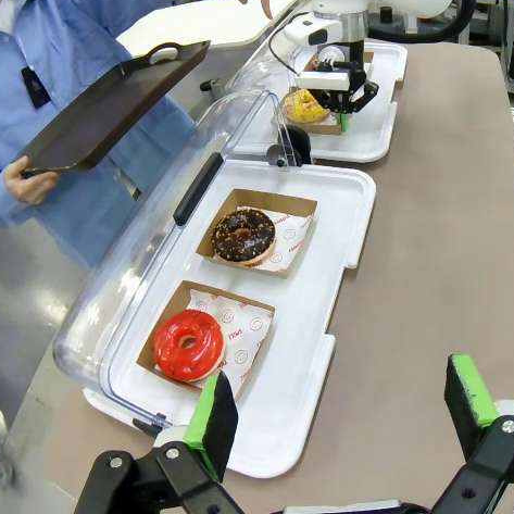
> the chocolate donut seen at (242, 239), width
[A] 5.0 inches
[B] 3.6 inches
B
